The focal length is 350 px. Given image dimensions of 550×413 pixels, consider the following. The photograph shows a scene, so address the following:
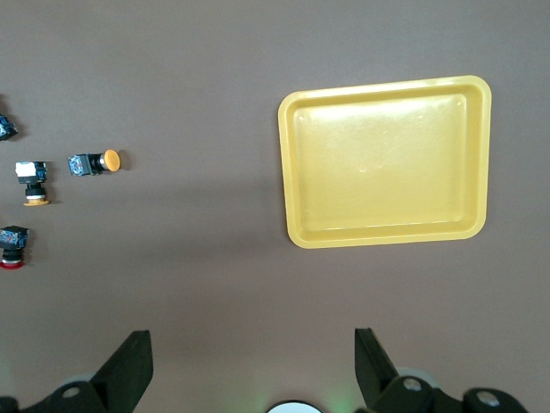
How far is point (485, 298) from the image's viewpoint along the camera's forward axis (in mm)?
629

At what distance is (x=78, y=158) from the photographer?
1.959ft

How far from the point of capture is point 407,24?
541mm

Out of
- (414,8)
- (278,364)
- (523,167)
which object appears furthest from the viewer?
(278,364)

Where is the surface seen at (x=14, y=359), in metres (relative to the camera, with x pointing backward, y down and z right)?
(-0.734, 0.328, -0.559)

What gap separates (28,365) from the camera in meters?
0.73

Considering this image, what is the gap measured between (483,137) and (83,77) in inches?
26.68

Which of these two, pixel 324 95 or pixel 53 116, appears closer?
pixel 324 95

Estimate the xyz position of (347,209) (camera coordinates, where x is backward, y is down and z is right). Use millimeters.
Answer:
(-613, 5, 128)

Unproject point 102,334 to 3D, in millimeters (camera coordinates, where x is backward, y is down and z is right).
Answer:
(-706, 265, -357)

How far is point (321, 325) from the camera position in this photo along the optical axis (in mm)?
665

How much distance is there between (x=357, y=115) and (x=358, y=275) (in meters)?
0.29

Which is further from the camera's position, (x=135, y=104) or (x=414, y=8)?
(x=135, y=104)

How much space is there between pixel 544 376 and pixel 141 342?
819 mm

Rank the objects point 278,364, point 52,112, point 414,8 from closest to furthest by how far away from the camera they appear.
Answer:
point 414,8, point 52,112, point 278,364

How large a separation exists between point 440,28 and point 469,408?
59.5cm

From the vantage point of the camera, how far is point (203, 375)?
2.328 feet

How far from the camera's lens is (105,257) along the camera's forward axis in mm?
667

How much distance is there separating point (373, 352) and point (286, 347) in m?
0.60

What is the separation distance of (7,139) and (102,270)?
29.4 cm

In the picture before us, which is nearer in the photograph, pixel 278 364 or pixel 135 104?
pixel 135 104

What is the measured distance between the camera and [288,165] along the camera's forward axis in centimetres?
57.9

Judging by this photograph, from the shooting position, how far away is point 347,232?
2.009 feet
